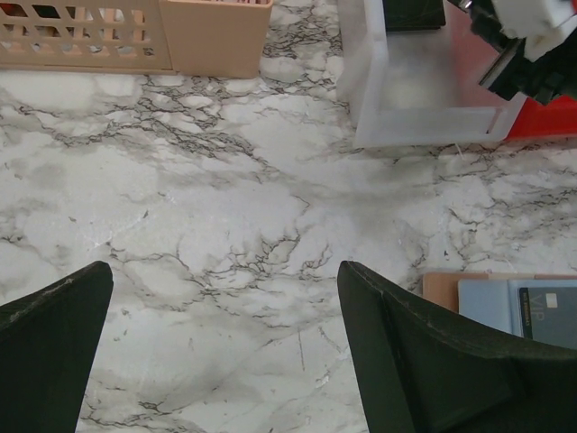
jaw tips to the black VIP credit card near (x=553, y=306) forward along the gripper's pointing direction: 6.1 cm.
hand lateral shift for the black VIP credit card near (x=553, y=306): Right 24.9 cm.
